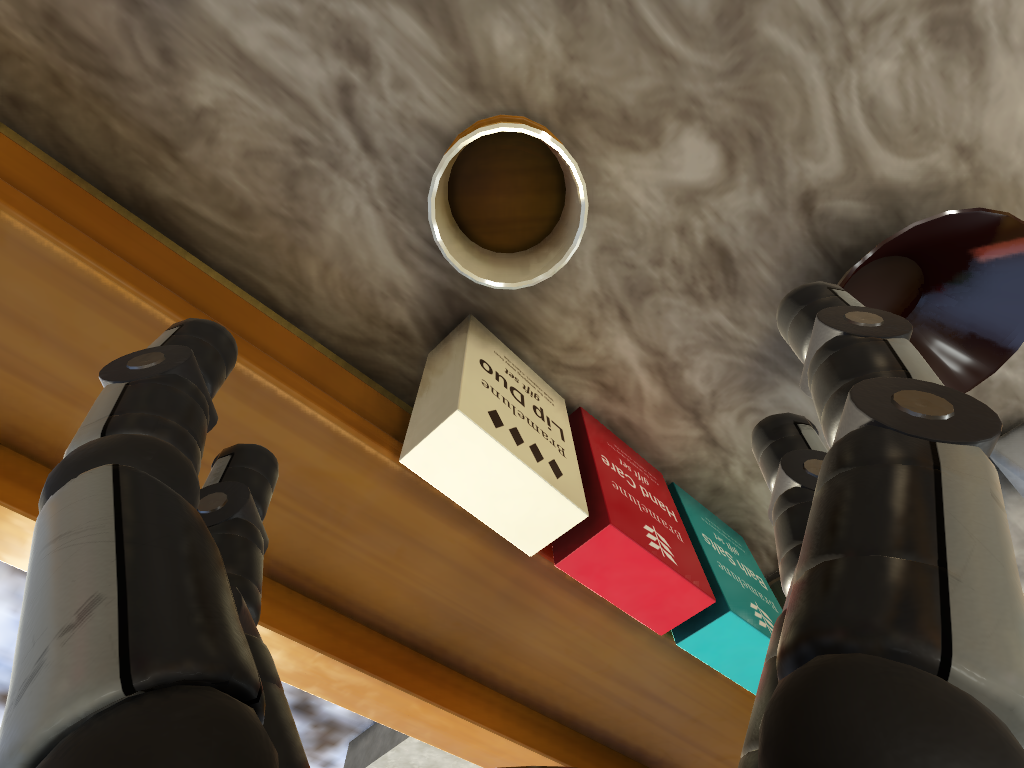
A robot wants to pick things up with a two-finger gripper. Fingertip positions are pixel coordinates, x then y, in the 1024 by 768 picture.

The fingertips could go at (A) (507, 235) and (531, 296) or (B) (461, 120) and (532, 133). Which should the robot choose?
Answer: A

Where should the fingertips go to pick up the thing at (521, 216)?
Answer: [[436, 255], [567, 267]]

